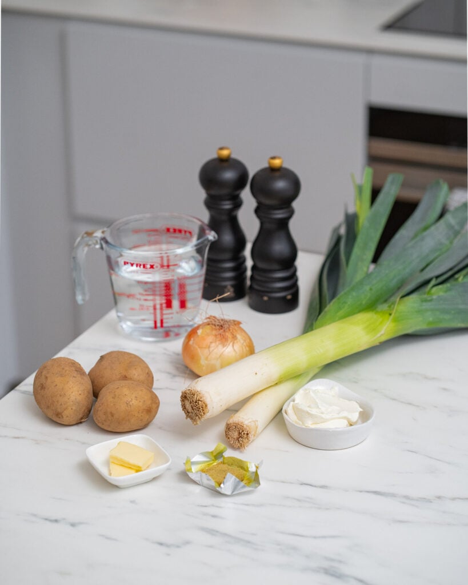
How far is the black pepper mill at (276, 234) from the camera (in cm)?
124.3
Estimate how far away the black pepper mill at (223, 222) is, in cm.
128.2
